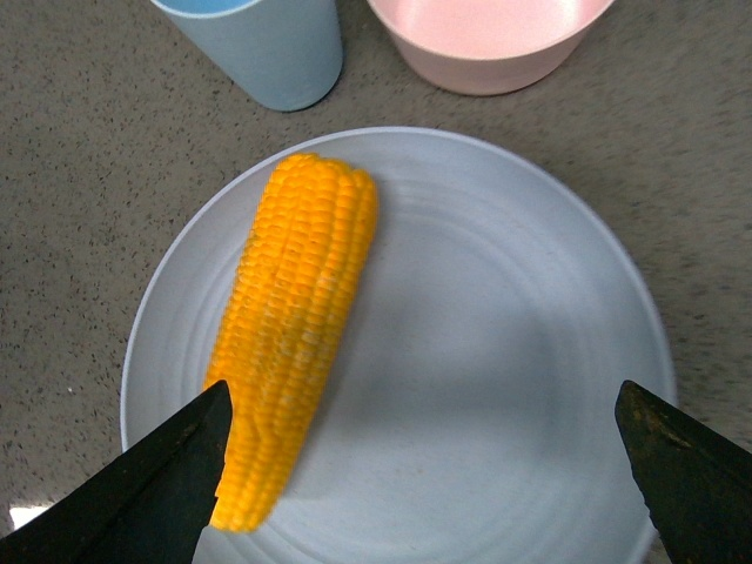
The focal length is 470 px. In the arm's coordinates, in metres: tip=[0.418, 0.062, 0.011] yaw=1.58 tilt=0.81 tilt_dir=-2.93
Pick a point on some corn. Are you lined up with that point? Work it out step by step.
Corn: at (295, 330)
Going straight down, the gripper lands at: (442, 404)
Error right in the image: about -0.051 m
Error up in the image: about 0.024 m
Image right, in the arm's axes = (cos(yaw), sin(yaw)) = (cos(1.58), sin(1.58)) = (-0.009, 1.000)
Image up, in the arm's axes = (-sin(yaw), cos(yaw)) = (-1.000, -0.009)
Move = error right * image right + error up * image up = -0.051 * (-0.009, 1.000) + 0.024 * (-1.000, -0.009) = (-0.024, -0.051) m
New position = tip + move = (0.418, 0.062) + (-0.024, -0.051) = (0.394, 0.011) m
Distance to move = sqrt((-0.024)^2 + (-0.051)^2) = 0.056 m
Lined up (within 0.02 m)? 0.056 >= 0.02, so no
